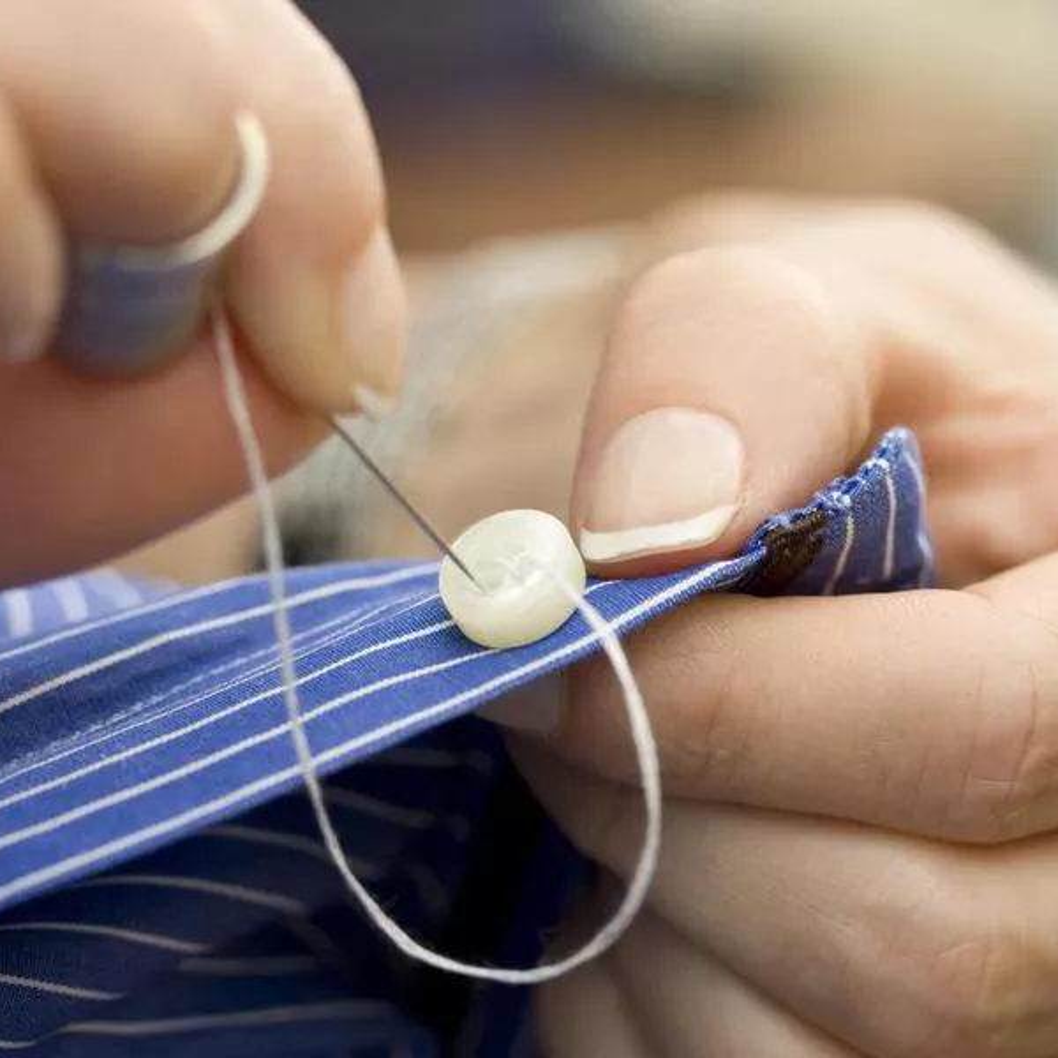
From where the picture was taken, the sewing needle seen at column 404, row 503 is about 7.0 inches away.
